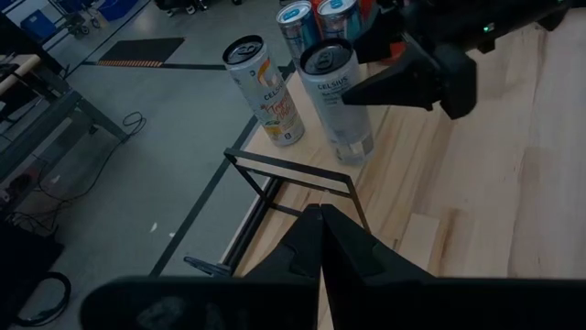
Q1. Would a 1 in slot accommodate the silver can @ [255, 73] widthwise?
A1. no

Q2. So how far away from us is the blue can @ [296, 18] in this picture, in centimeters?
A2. 39.8

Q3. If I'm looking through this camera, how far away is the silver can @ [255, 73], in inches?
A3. 13.7

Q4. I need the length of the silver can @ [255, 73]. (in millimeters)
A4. 157

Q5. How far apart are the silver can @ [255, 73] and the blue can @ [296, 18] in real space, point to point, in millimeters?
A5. 114

